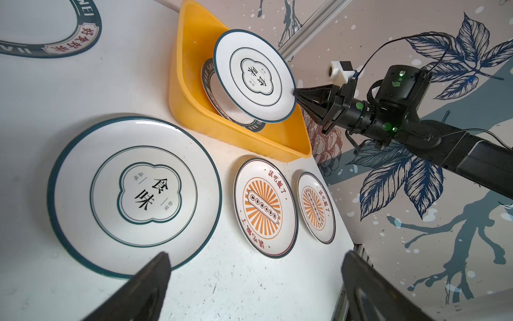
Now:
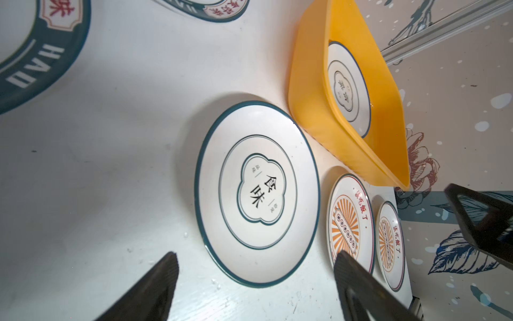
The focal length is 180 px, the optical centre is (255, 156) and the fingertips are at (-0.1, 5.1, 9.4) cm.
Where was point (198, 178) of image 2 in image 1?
[53, 198]
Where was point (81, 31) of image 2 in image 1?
out of view
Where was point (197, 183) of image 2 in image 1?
[52, 202]
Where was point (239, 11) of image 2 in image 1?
[89, 43]
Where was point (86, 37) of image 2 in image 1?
out of view
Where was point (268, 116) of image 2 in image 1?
[142, 128]
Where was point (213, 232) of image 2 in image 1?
[84, 244]
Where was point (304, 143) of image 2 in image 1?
[194, 143]
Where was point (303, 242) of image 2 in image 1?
[207, 227]
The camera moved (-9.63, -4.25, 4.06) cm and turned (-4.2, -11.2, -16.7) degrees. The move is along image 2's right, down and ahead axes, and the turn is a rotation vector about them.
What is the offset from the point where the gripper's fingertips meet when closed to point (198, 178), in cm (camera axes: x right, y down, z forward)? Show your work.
In image 1: (53, 198)
Lens distortion: small
Without the rotation = (53, 198) rotated by (4.2, 11.2, 16.7) degrees = (118, 134)
Shift in x = 118 − 198 = -80 px
Pixels from centre = 118 − 255 = -137 px
Depth = (focal length × move right − pixels from centre × move ahead) ÷ shift = (180 × (-9.63) − (-137) × 4.06) ÷ (-80) = (-1733.4 − (-556.22)) ÷ (-80) = -1177.18 ÷ (-80) = 14.7 cm
Right of the camera ≈ -4.6 cm
Down from the camera ≈ 1.6 cm
From the fingertips = (right, down, depth) − fingertips = (-4.6, 1.6, 14.7) − (-0.1, 5.1, 9.4) = (-4.5, -3.5, 5.3) cm
Between the fingers? no
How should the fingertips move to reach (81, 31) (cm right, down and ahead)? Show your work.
In image 1: out of view, so can't triangulate
Estimated depth ≈ 11.1 cm
Right of the camera ≈ -10.8 cm
Down from the camera ≈ -7.2 cm
From the fingertips = (right, down, depth) − fingertips = (-10.8, -7.2, 11.1) − (-0.1, 5.1, 9.4) = (-10.7, -12.3, 1.7) cm
Between the fingers? no
